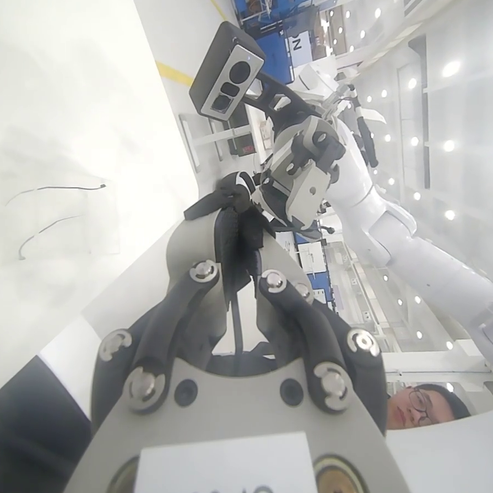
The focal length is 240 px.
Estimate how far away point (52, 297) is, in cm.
25.5
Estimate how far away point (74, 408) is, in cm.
53.8
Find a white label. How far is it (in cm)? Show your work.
Position in the image: (267, 472)
Edges: (138, 471), (313, 471)
Span in the image = 313 − 138 = 175 px
Physical span ≈ 3.3 cm
Depth = focal length × physical span ÷ span in the image = 240 × 3.3 ÷ 175 = 4.5 cm
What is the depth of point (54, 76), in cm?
30.3
